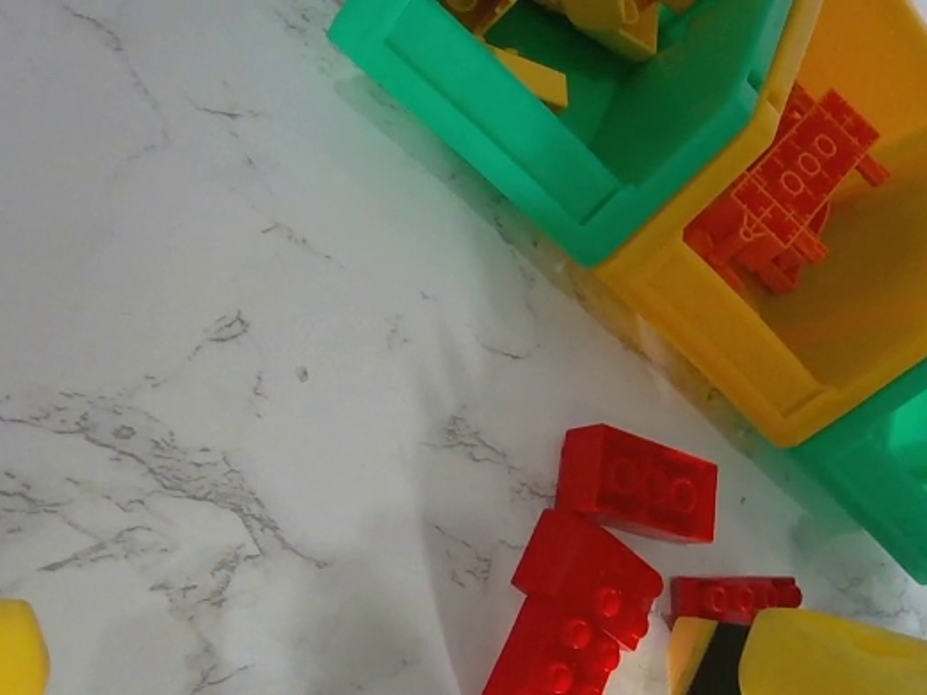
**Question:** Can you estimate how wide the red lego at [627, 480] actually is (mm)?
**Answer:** 34mm or so.

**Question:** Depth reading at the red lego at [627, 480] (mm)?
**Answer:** Roughly 252mm.

